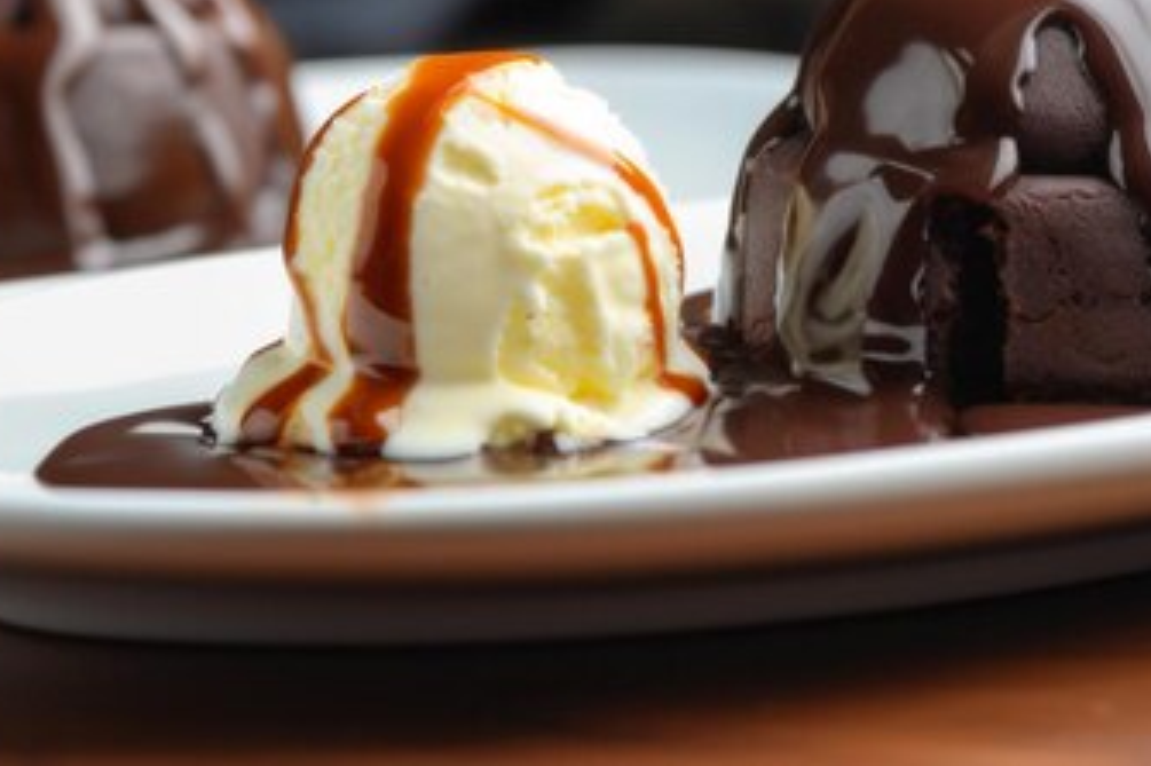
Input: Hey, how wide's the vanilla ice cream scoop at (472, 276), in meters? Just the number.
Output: 0.05
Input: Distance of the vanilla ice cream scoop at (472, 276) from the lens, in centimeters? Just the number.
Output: 57
